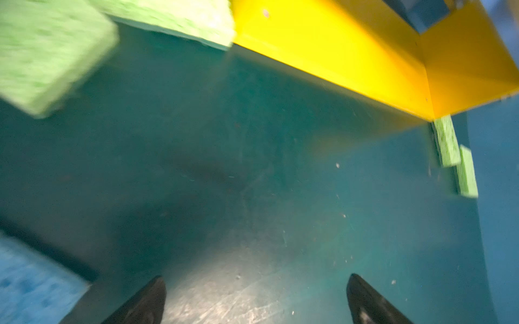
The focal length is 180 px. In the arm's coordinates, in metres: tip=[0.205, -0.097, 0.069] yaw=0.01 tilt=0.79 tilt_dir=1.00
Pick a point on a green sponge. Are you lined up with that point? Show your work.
Green sponge: at (58, 36)
Where the gripper would land if it went straight down: (217, 254)
Offset right in the image ≈ -0.101 m
Offset up in the image ≈ 0.123 m
Image right, in the arm's axes = (cos(yaw), sin(yaw)) = (cos(0.01), sin(0.01)) = (1.000, 0.010)
Image up, in the arm's axes = (-sin(yaw), cos(yaw)) = (-0.010, 1.000)
Move = offset right * image right + offset up * image up = -0.101 * (1.000, 0.010) + 0.123 * (-0.010, 1.000) = (-0.102, 0.122) m
Target = tip + move = (0.205, -0.097) + (-0.102, 0.122) = (0.103, 0.025) m
Distance to move = sqrt((-0.102)^2 + 0.122^2) = 0.159 m
Lined up (within 0.02 m)? 0.159 >= 0.02, so no
